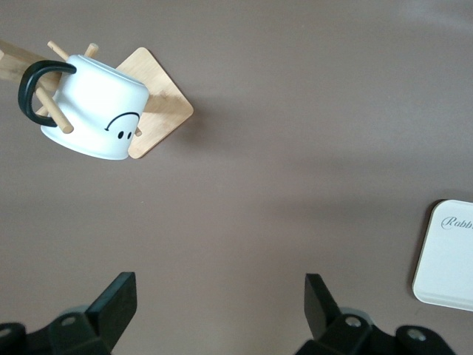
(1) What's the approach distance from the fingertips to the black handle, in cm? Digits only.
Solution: 11.3
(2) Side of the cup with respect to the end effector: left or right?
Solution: left
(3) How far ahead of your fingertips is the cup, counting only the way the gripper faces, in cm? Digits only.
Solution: 13.9
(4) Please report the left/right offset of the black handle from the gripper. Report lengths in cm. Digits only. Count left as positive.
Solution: 17.3
